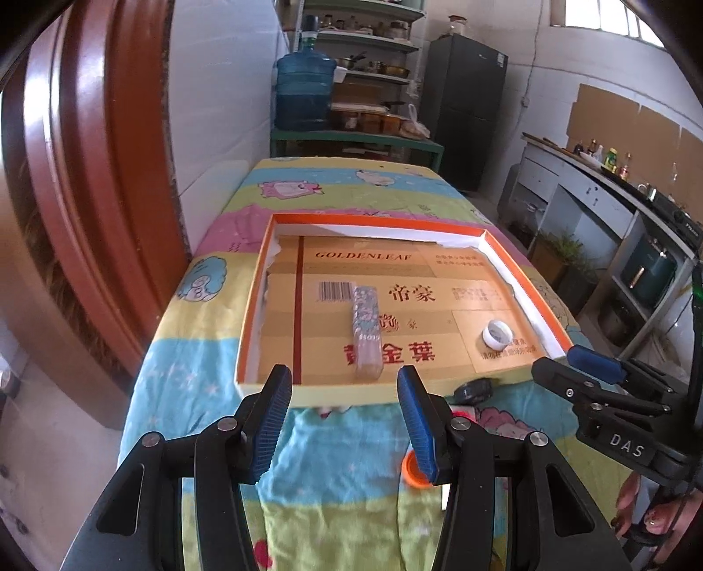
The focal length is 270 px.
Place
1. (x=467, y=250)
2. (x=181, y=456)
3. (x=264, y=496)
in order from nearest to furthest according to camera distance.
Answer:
(x=181, y=456), (x=264, y=496), (x=467, y=250)

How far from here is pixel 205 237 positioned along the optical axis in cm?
32.8

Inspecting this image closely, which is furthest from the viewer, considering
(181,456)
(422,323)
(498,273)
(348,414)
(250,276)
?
(498,273)

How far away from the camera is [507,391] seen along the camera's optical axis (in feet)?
0.638

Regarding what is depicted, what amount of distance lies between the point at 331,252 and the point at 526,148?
63.09 inches

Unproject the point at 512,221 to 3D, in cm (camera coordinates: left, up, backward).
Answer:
(-108.4, 51.9, -147.5)

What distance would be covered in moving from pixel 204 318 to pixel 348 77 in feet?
8.022

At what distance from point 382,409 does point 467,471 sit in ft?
0.421

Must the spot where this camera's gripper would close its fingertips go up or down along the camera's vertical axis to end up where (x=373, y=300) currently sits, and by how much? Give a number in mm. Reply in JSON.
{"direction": "up", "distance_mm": 35}

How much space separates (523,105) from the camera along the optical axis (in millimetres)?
1454

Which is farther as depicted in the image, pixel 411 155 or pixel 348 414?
pixel 411 155

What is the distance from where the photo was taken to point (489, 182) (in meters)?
2.095

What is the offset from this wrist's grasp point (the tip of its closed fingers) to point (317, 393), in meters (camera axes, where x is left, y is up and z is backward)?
(0.017, -0.022, -0.029)

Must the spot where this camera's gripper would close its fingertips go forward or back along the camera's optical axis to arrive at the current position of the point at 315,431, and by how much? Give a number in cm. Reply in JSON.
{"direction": "forward", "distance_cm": 3.2}

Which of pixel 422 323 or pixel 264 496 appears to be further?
pixel 422 323

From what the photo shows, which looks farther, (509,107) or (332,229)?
(509,107)

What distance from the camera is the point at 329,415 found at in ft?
0.563

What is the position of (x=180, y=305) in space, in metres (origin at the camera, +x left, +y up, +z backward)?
(0.162, -0.005, -0.229)

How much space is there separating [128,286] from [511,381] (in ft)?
1.217

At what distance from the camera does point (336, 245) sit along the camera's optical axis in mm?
324

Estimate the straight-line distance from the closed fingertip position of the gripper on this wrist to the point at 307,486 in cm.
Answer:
8.2

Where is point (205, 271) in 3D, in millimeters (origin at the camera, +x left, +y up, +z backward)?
(156, 33, -270)

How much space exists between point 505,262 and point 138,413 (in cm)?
42.1

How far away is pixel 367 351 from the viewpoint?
0.192 metres

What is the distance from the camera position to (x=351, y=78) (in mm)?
1744

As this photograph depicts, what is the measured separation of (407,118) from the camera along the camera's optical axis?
3.662ft

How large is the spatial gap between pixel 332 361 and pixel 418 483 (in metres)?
0.111
